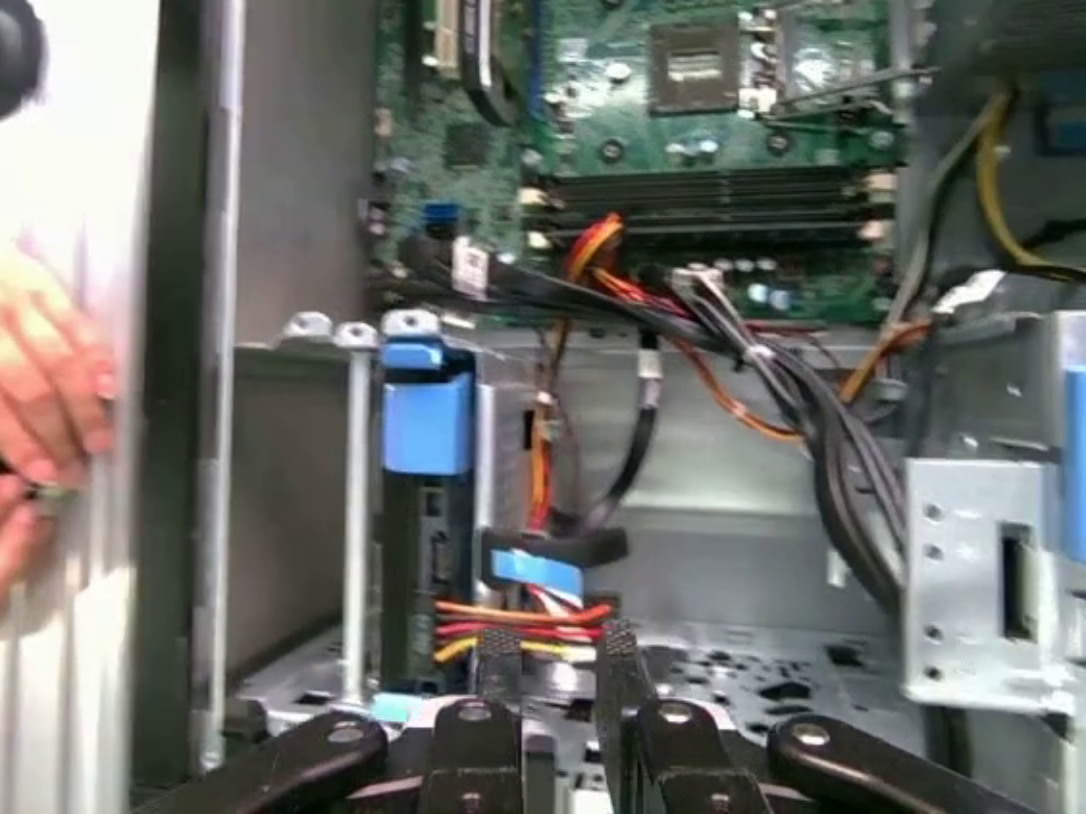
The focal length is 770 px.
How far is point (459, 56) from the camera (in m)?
0.31
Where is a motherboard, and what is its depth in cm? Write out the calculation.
Position in the image: (678, 62)
Edges: (380, 84), (905, 110)
Apparent size = √((905 - 380)² + (110 - 84)²) = 526 px
True size ≈ 24.6 cm
Distance from the camera = focal length × true size / apparent size = 770 × 24.6 / 526 = 36.0 cm
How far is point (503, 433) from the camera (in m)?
0.25
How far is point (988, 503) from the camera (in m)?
0.19
